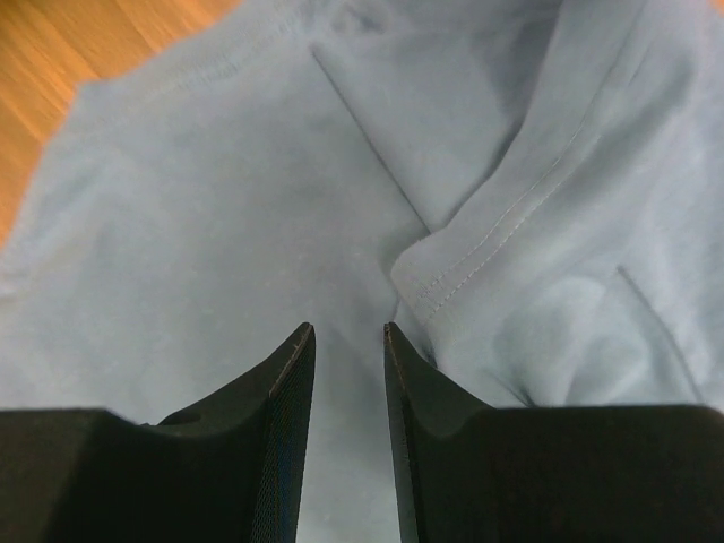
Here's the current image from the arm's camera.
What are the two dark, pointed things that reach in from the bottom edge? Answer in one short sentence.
They are the fingers of the gripper.

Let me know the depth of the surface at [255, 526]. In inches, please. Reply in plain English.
From where the picture was taken, the surface at [255, 526] is about 2.8 in away.

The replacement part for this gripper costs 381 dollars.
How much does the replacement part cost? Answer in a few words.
381 dollars

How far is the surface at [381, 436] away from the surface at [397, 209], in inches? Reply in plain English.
A straight line from the surface at [381, 436] to the surface at [397, 209] would be 3.6 in long.

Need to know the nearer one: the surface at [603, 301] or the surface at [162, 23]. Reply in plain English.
Between the surface at [603, 301] and the surface at [162, 23], the one more in the foreground is the surface at [603, 301].

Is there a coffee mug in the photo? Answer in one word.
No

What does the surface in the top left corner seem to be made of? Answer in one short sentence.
It seems to be made of wood.

